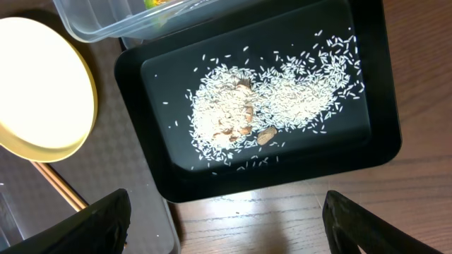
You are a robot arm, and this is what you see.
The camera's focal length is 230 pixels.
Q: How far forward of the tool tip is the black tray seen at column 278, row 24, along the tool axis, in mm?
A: 201 mm forward.
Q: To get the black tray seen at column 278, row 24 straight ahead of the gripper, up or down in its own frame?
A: Shift up.
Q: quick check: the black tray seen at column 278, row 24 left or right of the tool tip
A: My answer: right.
